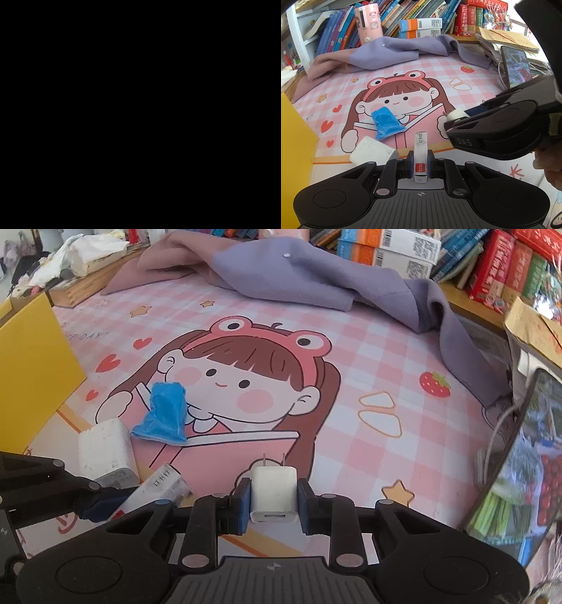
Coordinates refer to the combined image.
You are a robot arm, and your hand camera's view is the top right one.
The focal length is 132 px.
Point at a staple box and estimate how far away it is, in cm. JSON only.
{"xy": [420, 155], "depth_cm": 13.1}
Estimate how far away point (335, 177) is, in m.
0.062
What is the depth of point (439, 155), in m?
0.173
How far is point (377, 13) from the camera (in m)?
0.301
